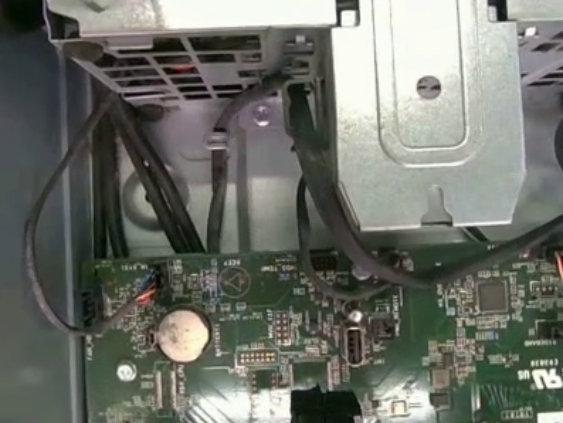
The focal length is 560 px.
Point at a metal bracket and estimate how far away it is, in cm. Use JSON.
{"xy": [426, 67], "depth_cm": 14.4}
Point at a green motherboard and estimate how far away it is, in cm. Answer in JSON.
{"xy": [508, 361], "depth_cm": 22.5}
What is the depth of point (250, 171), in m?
0.239
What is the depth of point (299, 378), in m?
0.223
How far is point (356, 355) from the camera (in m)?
0.212
